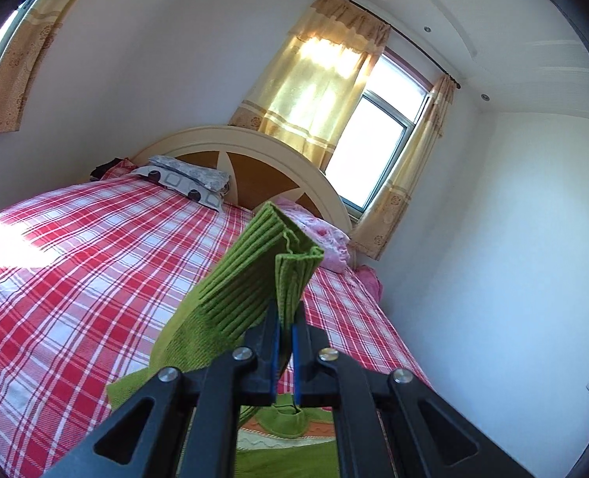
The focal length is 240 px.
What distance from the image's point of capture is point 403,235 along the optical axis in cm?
200.1

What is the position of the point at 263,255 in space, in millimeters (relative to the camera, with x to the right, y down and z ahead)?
(-15, 8, 114)

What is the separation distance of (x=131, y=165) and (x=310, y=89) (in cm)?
139.8

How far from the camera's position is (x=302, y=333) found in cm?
9.2

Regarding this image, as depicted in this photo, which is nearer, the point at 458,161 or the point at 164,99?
the point at 164,99

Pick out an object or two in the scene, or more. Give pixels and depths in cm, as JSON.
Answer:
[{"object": "ribbed cuff", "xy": [269, 260], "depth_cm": 11.5}]

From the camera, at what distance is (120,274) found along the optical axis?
1.466ft

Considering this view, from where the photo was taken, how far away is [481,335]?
1.139m

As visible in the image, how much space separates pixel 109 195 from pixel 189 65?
1.254 m

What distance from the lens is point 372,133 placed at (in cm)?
179.7

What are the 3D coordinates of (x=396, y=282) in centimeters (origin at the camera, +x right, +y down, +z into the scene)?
(99.0, 41.1, 214.9)

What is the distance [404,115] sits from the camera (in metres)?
1.779

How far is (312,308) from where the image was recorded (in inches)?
31.87

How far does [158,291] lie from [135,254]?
16.0 centimetres

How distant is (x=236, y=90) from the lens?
1.441 meters

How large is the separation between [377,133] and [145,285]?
197.0 centimetres

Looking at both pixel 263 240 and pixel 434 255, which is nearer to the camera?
pixel 263 240

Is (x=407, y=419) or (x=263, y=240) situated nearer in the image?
(x=407, y=419)
